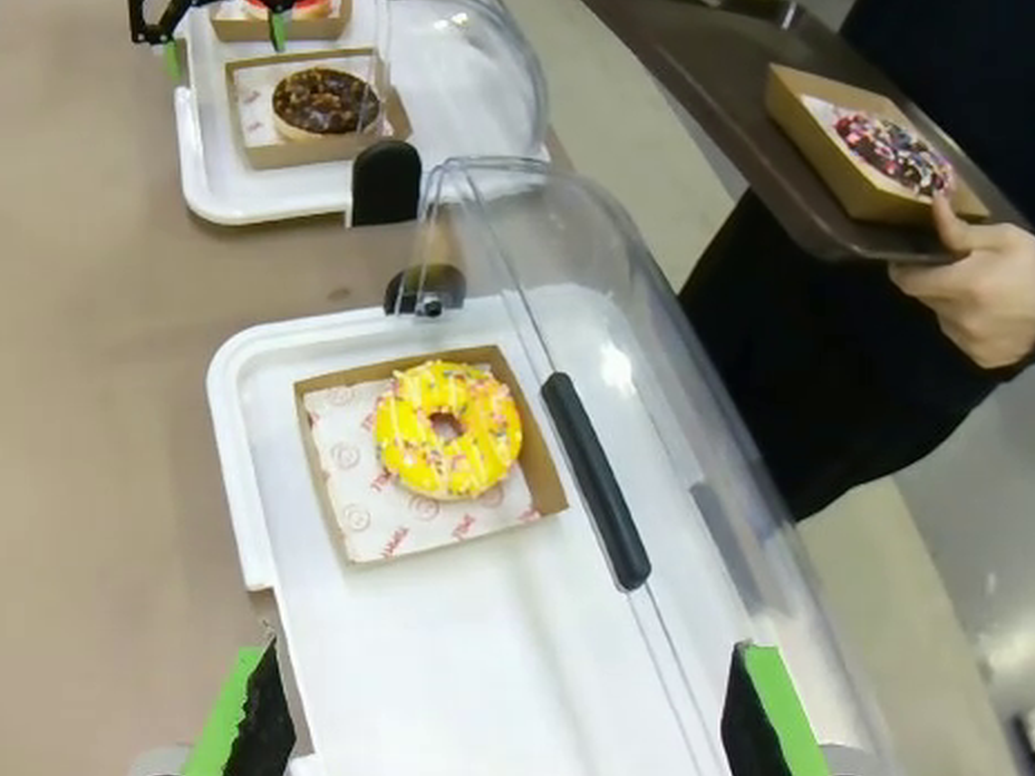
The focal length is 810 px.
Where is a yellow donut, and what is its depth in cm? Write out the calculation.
Position in the image: (436, 467)
Edges: (375, 430), (520, 430)
Size in pixels = 520 - 375 = 145 px
Real size ≈ 9.1 cm
Distance = focal length × real size / size in pixels = 810 × 9.1 / 145 = 50.8 cm
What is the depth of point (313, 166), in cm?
63.7
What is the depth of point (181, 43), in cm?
68.3
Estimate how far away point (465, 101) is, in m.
0.709
